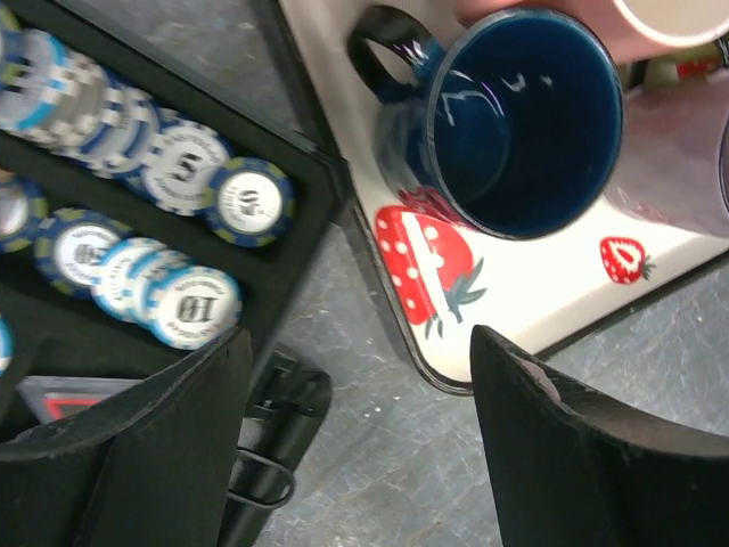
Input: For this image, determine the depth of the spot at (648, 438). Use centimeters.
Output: 6.7 centimeters.
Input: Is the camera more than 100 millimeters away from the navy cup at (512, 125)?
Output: Yes.
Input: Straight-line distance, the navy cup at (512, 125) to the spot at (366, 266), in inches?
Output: 4.3 inches.
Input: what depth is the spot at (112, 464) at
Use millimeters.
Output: 67 millimeters.
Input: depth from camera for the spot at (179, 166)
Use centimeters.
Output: 20.8 centimeters.
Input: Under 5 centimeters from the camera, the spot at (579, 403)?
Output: No.
